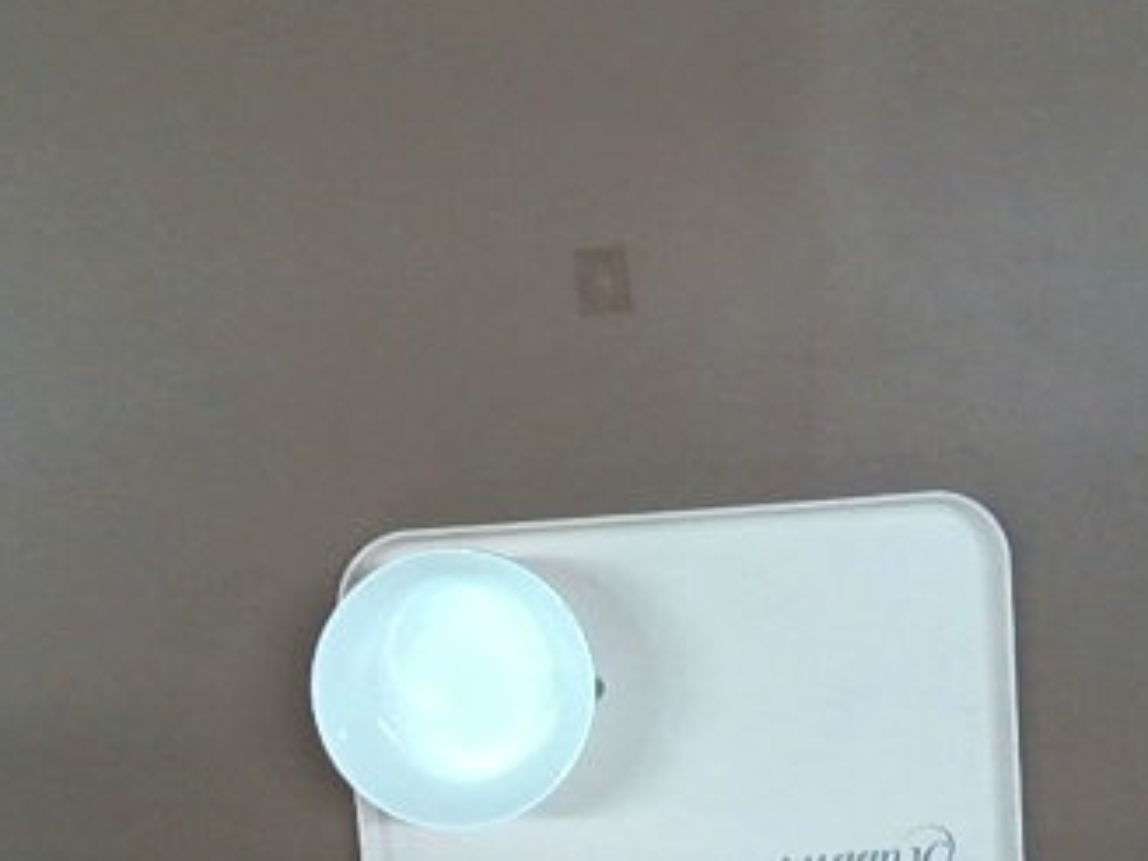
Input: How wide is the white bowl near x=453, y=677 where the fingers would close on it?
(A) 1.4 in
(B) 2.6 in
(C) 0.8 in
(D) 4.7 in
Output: (D) 4.7 in
